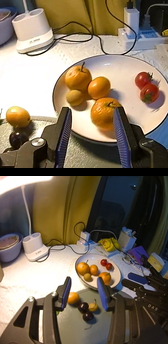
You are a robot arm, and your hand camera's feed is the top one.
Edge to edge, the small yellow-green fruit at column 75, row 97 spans 2.7 centimeters.
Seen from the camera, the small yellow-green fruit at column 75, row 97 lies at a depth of 23.9 centimeters.
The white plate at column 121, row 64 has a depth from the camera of 30.1 centimeters.
